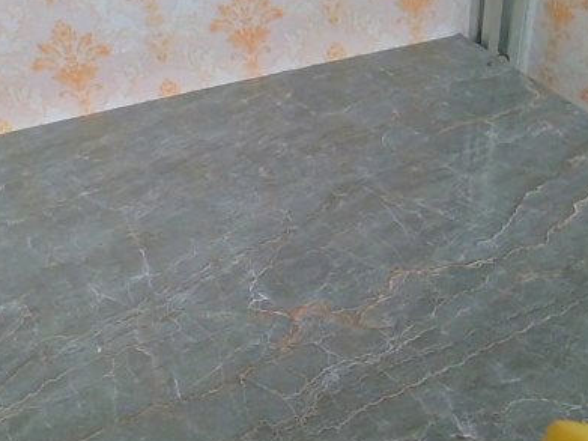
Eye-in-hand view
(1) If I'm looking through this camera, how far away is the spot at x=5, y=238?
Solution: 0.320 meters.
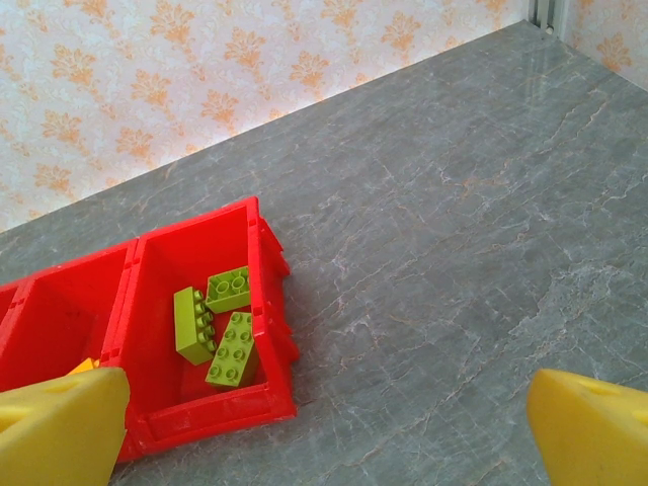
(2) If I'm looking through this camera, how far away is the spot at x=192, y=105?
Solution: 0.575 meters.
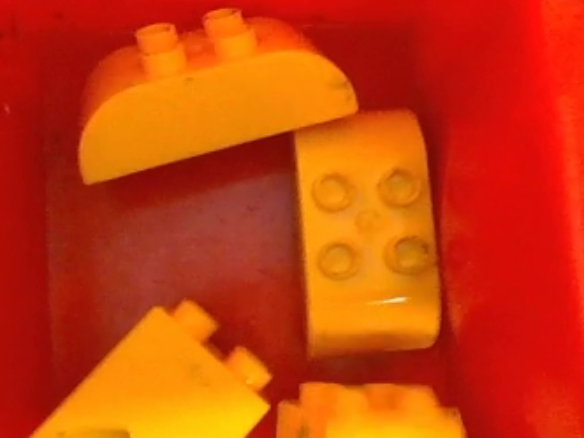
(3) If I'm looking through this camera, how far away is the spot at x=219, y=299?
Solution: 0.177 meters.
